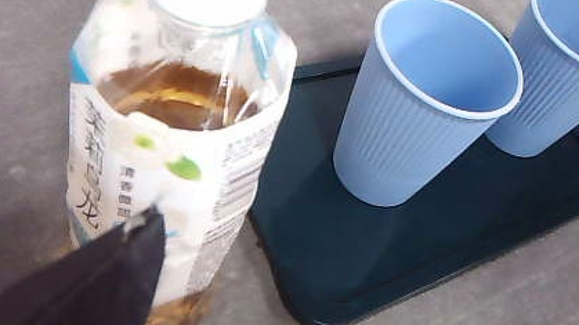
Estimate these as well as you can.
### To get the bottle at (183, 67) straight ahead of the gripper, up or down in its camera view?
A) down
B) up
B

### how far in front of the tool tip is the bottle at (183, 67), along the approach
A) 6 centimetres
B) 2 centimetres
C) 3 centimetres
A

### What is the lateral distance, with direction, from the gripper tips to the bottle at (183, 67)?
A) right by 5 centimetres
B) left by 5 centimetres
B

